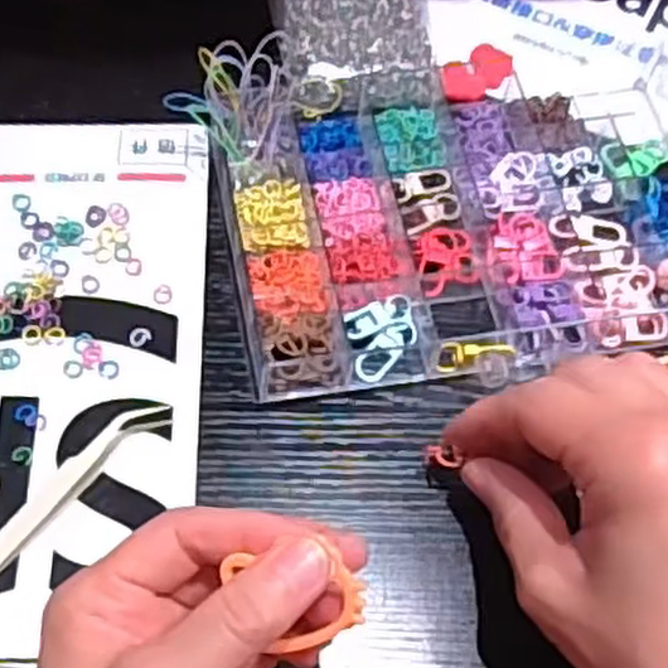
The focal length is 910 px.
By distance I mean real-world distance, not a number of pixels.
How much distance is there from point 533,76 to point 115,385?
0.246 metres

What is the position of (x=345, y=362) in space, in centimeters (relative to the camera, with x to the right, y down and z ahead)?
(0.4, 1.2, 36.8)

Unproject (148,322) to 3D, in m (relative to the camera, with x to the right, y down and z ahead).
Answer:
(-0.076, -0.004, 0.373)

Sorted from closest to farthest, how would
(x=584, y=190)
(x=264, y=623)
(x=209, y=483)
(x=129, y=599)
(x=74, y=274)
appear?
(x=264, y=623), (x=129, y=599), (x=209, y=483), (x=74, y=274), (x=584, y=190)

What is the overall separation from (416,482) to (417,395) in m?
0.039

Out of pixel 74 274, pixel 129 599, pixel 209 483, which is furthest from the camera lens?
pixel 74 274

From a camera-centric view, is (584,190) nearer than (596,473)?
No

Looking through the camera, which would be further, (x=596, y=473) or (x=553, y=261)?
(x=553, y=261)

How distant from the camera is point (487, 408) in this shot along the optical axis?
0.313m

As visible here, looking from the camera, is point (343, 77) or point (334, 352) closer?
point (334, 352)

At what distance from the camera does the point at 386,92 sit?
437mm

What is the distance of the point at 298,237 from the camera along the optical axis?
398 mm

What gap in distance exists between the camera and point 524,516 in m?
0.301

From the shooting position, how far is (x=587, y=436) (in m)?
0.273

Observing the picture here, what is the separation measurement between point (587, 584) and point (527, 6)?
12.52 inches

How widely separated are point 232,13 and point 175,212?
140 millimetres

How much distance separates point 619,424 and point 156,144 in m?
0.243

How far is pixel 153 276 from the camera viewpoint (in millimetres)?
385

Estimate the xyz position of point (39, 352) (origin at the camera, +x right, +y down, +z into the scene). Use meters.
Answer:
(-0.119, 0.007, 0.363)

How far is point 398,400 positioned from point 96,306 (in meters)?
0.130

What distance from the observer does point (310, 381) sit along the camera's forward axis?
36.0cm

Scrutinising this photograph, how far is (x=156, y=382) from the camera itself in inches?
14.13

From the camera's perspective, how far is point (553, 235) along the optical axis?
0.410 metres
